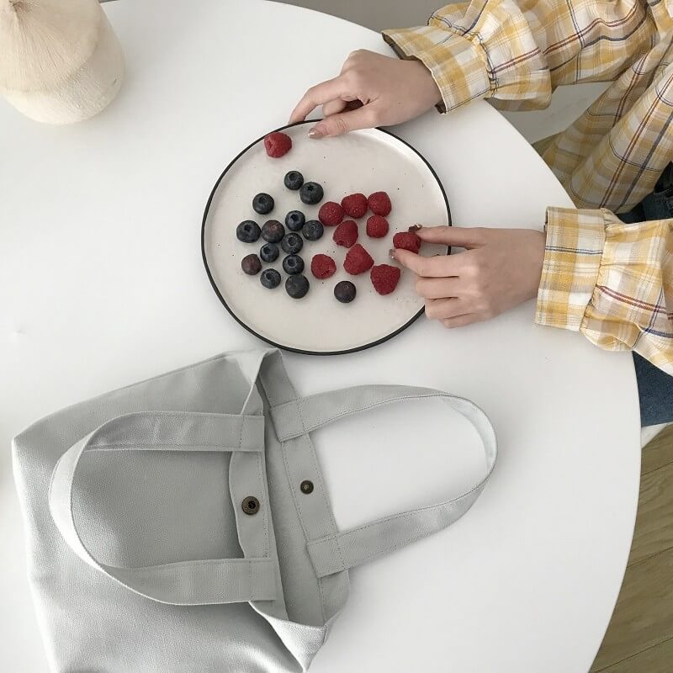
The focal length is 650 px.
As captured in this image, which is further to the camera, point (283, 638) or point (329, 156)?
point (329, 156)

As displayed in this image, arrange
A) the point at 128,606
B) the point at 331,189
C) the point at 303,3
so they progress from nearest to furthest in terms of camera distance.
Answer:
the point at 128,606 < the point at 331,189 < the point at 303,3

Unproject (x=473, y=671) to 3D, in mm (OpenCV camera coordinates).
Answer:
(131, 320, 624)

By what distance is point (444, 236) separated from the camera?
703 mm

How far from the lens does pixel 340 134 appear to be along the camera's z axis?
0.76 meters

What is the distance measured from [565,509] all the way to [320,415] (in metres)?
0.26

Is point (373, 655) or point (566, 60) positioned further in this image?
point (566, 60)

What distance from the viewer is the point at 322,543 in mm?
632

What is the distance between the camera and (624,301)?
71cm

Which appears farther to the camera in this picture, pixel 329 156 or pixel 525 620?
pixel 329 156

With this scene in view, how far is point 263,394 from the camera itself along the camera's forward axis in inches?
26.9

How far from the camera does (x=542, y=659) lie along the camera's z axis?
0.63m

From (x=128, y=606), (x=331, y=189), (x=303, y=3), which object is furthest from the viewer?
(x=303, y=3)

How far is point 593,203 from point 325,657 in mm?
755

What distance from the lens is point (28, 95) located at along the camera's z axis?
0.68 metres

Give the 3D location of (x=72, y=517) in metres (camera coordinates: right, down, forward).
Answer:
(-0.22, 0.15, 0.54)

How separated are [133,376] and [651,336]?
1.82 feet

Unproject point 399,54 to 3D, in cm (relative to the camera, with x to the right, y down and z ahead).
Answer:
(8, -35, 80)

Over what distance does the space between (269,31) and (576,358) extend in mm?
538

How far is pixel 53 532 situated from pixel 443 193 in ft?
1.73

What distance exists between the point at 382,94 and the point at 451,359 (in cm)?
31

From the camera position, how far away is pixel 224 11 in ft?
2.68

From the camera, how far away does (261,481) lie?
64 cm
